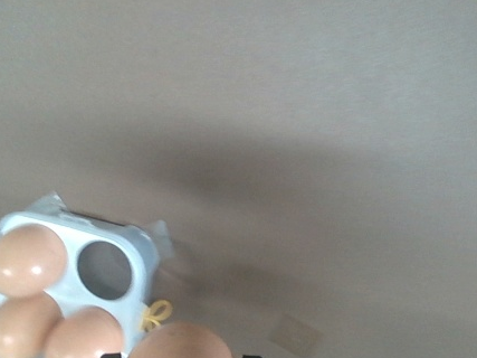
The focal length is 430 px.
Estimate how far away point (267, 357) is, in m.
0.292
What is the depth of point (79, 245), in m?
0.263
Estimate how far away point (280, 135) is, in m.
0.257
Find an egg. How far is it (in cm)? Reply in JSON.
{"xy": [27, 260], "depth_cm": 24.8}
